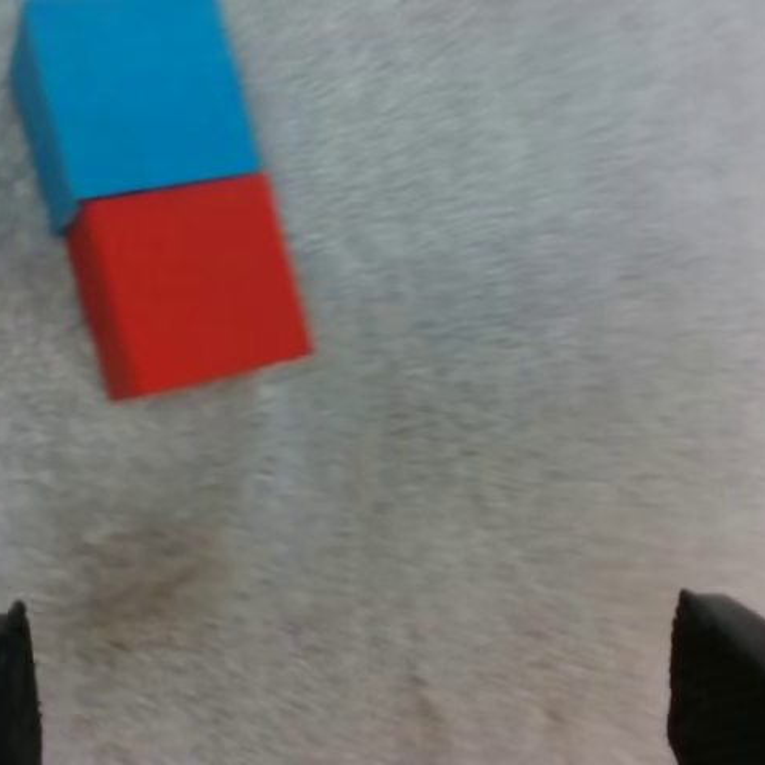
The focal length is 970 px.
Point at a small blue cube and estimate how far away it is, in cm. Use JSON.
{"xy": [126, 91], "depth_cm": 18.2}
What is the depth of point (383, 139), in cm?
24.5
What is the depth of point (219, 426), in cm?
22.6
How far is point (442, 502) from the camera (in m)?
0.245
